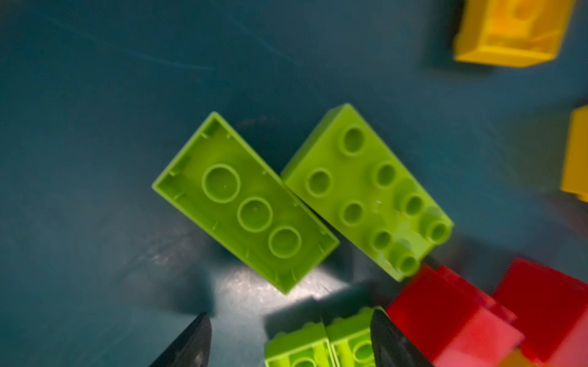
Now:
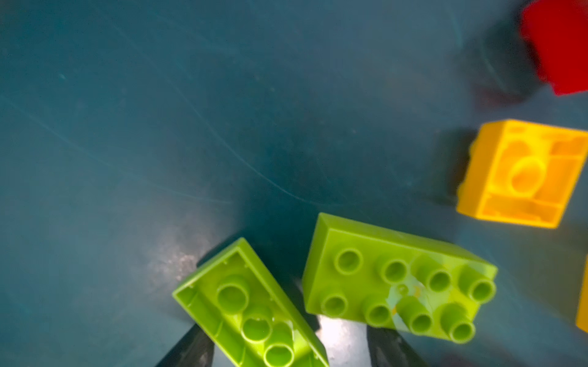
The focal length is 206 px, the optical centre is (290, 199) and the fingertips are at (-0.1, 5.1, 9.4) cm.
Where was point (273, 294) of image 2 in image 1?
[264, 165]
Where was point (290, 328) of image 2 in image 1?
[291, 202]
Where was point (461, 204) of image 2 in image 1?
[460, 50]
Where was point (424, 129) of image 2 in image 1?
out of view
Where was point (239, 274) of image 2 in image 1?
[223, 150]
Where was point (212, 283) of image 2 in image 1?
[195, 167]
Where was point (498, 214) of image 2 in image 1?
[500, 45]
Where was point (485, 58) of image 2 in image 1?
out of view
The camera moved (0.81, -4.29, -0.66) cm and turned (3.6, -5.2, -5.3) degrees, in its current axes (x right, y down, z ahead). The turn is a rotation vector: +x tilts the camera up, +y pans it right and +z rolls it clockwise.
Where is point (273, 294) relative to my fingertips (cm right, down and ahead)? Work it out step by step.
In image 1: (264, 165)
Lens distortion: small
With the camera's turn undone = (264, 165) rotated by (-3.6, 5.2, 5.3) degrees = (286, 177)
Shift in y = 177 - 294 = -117 px
Pixels from centre = 177 - 199 = -22 px
Depth = (focal length * move down - pixels from centre * move ahead) / shift = (206 * (-4.29) - (-22) * (-0.66)) / (-117) = (-883.74 - 14.52) / (-117) = -898.26 / (-117) = 7.7 cm
Right of the camera: about -0.6 cm
Down from the camera: about 3.3 cm
From the fingertips = (right, down, depth) - fingertips = (-0.6, 3.3, 7.7) - (-0.1, 5.1, 9.4) = (-0.5, -1.8, -1.7) cm
Between the fingers? no
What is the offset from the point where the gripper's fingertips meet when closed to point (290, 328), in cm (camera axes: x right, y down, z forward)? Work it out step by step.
In image 1: (291, 202)
Lens distortion: small, but non-square pixels can throw off triangulation
Estimated depth: about 8.7 cm
Right of the camera: about 0.0 cm
Down from the camera: about 5.0 cm
From the fingertips = (right, down, depth) - fingertips = (0.0, 5.0, 8.7) - (-0.1, 5.1, 9.4) = (0.1, -0.1, -0.7) cm
Between the fingers? yes
